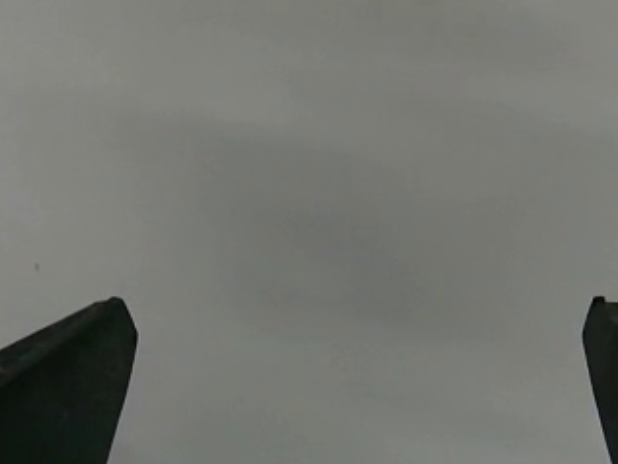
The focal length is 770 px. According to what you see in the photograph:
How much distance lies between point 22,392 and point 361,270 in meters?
0.211

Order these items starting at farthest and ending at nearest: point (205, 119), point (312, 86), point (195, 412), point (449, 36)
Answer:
point (195, 412), point (205, 119), point (312, 86), point (449, 36)

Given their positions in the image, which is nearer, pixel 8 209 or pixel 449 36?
pixel 449 36

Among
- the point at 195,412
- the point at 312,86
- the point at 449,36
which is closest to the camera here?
the point at 449,36

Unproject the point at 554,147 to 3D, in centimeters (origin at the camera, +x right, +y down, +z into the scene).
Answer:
(9.0, -3.1, 27.3)

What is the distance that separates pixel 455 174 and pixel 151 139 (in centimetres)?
13.6

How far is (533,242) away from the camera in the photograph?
0.927ft

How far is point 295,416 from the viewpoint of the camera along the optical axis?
338mm

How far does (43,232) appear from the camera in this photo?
37.7cm

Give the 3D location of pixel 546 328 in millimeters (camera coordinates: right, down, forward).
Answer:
(92, 37, 286)

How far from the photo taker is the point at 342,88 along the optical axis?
30.2 centimetres

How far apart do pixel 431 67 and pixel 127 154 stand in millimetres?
144

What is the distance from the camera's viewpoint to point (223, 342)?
1.137 feet

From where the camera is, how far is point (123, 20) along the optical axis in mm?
337

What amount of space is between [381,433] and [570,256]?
0.364ft

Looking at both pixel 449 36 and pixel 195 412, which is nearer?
pixel 449 36

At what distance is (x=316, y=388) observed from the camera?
331 millimetres

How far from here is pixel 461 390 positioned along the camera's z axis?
0.305 m

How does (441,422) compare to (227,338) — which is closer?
(441,422)

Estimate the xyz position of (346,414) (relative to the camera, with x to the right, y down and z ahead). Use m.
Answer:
(0.017, 0.078, 0.328)

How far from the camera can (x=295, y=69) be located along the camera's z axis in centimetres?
30.8

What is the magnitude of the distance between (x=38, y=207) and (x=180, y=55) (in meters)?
0.107

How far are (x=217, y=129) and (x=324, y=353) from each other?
10.5 centimetres
